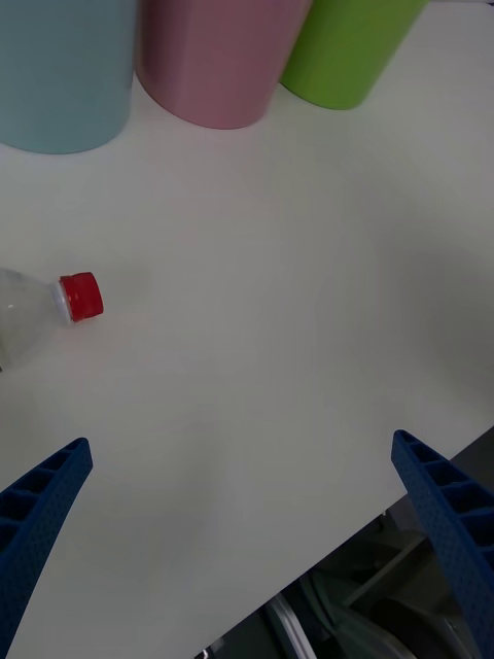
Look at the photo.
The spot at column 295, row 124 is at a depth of 46.8 centimetres.
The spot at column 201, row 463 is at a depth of 26.2 centimetres.
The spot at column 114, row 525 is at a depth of 23.2 centimetres.
